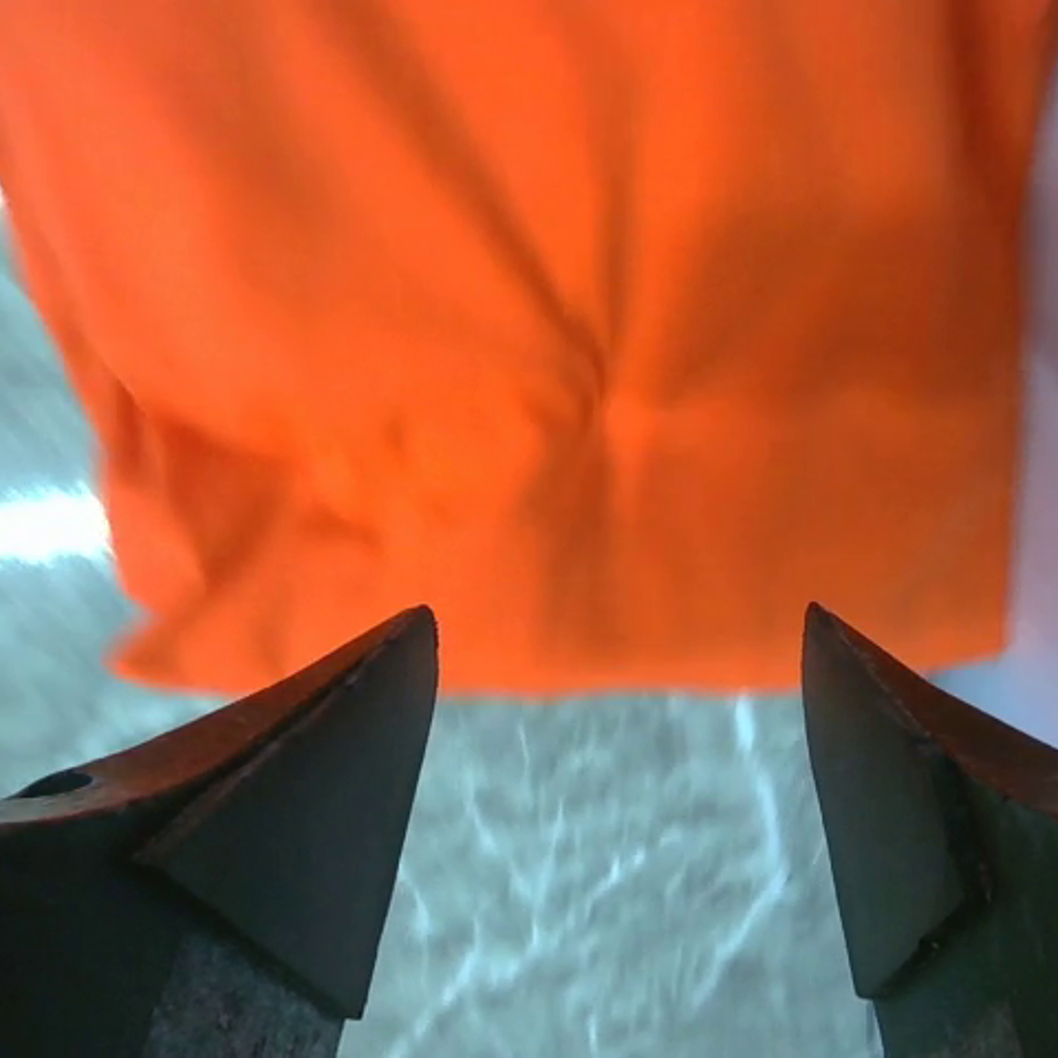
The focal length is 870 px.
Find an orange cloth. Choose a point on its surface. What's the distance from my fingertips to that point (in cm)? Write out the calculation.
Where the fingertips would meet: pixel (614, 632), depth ≈ 14.9 cm
Orange cloth: pixel (576, 325), depth ≈ 18.4 cm
Ahead = object depth - fingertip depth = 18.4 - 14.9 = 3.5 cm
Right of the fingertips ≈ -0.9 cm
Down from the fingertips ≈ -6.1 cm
Total distance = √(ahead² + right² + down²) = √(3.5² + (-0.9)² + (-6.1)²) = 7.1 cm
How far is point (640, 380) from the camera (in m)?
0.19
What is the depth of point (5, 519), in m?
0.22
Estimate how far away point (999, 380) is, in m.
0.20
